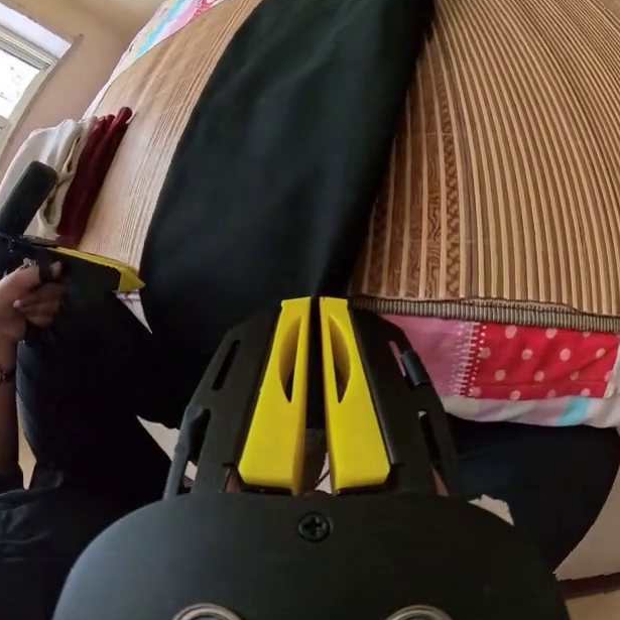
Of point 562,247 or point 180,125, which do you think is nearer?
point 562,247

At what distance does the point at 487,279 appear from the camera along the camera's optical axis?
16.0 cm

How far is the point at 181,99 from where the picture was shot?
1.244ft

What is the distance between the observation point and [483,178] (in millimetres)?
166

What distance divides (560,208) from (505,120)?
0.275 ft

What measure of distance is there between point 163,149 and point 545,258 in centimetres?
48.3

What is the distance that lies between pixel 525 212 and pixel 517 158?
0.04m

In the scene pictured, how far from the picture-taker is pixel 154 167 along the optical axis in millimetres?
360

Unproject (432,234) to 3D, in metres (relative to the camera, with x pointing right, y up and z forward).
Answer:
(0.084, 0.052, 0.179)

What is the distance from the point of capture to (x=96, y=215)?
44.5 centimetres

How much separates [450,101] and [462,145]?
5.1 centimetres

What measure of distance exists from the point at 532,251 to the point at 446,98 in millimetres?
149

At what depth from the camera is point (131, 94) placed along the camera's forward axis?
1.761 ft

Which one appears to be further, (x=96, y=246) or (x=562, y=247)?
(x=96, y=246)

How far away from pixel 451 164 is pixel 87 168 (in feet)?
2.14

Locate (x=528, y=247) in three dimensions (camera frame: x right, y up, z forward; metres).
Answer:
(0.142, 0.040, 0.149)

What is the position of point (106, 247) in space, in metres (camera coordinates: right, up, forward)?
(-0.336, 0.102, 0.391)

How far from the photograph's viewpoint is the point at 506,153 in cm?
15.9

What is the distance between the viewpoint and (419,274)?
0.18 m

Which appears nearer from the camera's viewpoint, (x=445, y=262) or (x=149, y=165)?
(x=445, y=262)

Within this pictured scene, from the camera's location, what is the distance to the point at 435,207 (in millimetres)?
181
